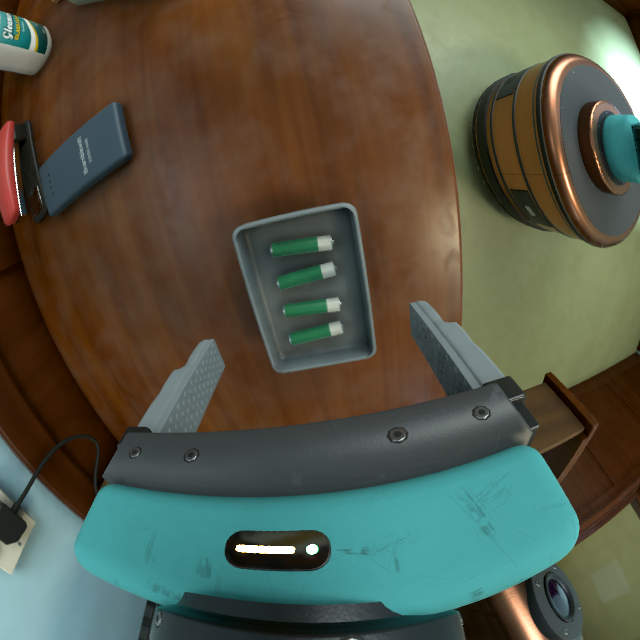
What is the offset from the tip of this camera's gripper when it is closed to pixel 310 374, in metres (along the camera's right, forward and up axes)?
(-0.005, 0.141, -0.049)

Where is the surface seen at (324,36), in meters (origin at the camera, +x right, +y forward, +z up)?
(0.004, 0.148, 0.244)

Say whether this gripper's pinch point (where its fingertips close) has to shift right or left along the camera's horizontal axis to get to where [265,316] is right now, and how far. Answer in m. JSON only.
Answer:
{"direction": "left", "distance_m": 0.039}

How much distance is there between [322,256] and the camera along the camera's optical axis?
0.658 feet

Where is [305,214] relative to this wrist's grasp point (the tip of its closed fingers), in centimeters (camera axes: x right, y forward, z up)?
(-0.5, 1.7, 7.7)

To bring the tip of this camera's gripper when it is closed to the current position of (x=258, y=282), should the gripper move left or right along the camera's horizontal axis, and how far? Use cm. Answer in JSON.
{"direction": "left", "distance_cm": 4.2}

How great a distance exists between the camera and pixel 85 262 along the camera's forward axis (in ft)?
0.752

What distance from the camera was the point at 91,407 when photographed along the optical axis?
0.345 metres

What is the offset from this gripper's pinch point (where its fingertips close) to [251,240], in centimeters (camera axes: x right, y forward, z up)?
(-4.6, 4.2, 6.8)

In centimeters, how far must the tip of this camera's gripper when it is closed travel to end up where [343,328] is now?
7.0

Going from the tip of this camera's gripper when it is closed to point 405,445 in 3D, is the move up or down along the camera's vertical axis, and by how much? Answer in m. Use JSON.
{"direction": "down", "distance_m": 0.017}

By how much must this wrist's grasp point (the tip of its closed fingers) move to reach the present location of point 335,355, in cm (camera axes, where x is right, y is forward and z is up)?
(1.7, 7.4, -2.0)

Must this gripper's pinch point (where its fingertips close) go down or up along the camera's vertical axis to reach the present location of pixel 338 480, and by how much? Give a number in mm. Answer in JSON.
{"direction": "down", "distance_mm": 22}

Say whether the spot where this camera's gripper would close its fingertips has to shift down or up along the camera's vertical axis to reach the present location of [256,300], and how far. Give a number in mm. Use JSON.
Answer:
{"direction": "up", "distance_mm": 24}

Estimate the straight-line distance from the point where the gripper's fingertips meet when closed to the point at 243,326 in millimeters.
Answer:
135

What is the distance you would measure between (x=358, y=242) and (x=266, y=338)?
99 mm

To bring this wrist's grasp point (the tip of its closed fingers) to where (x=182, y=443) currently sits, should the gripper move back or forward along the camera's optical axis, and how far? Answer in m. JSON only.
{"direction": "back", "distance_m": 0.089}

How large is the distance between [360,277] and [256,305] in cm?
8.0

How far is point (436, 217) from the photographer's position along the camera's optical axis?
223 mm

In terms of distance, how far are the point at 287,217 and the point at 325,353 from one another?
116mm
